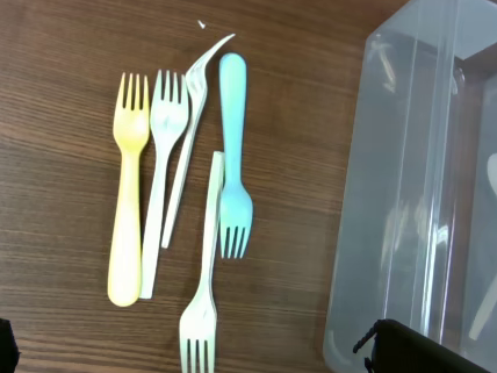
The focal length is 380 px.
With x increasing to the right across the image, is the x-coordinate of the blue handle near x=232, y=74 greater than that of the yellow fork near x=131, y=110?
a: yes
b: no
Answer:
a
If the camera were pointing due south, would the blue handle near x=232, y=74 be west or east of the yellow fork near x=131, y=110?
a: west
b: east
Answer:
a
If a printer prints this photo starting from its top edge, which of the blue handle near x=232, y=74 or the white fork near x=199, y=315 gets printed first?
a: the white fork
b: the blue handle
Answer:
b
